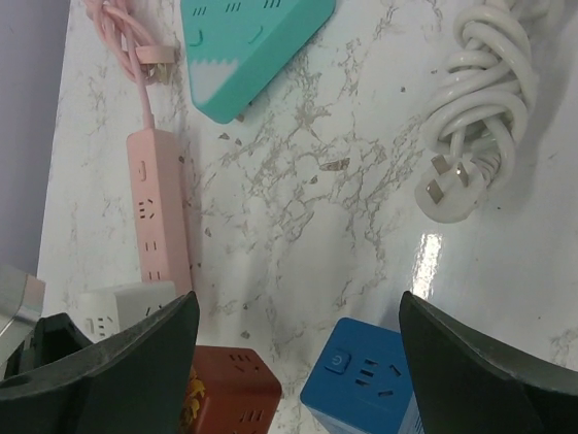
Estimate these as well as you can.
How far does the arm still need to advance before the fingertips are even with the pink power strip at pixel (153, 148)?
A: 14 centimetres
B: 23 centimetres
B
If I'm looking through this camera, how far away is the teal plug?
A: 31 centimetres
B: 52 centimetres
A
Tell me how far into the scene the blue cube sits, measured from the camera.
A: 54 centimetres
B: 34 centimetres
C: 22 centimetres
C
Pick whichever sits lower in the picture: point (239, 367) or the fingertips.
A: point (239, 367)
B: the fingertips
A
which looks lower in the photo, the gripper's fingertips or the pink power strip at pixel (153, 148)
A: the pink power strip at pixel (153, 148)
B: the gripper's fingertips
B
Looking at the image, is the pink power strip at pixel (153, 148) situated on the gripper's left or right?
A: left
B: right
A
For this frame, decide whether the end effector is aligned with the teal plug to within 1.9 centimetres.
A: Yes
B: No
B
